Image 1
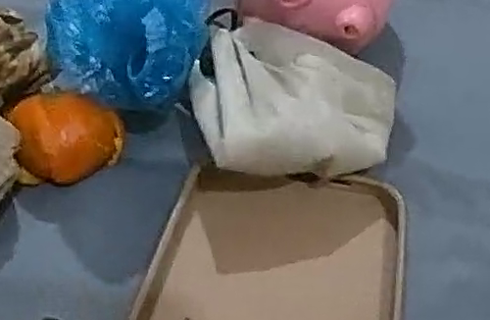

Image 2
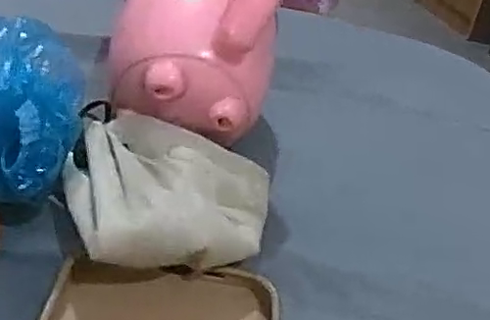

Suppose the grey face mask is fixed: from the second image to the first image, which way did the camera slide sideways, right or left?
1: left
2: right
1
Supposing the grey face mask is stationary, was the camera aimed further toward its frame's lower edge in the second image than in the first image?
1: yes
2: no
2
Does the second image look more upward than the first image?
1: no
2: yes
2
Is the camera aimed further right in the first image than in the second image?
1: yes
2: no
2
